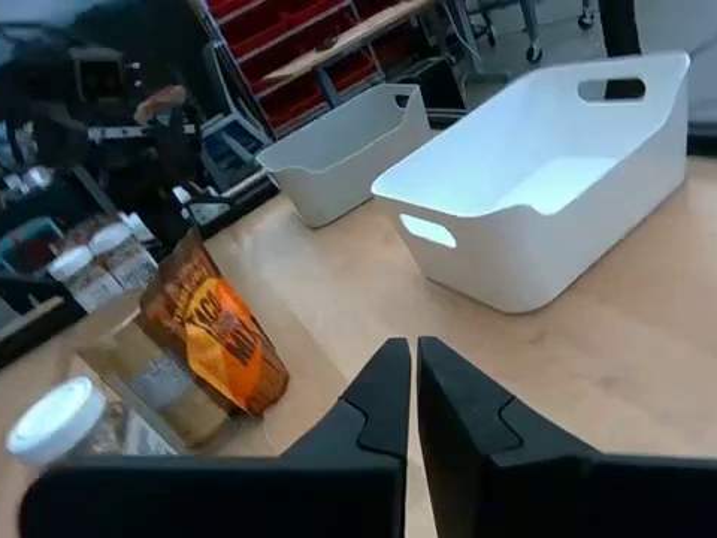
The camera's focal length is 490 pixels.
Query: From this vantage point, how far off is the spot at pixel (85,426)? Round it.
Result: 9in.
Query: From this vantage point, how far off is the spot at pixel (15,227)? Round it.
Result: 97in.
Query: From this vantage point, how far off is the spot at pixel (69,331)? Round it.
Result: 26in.
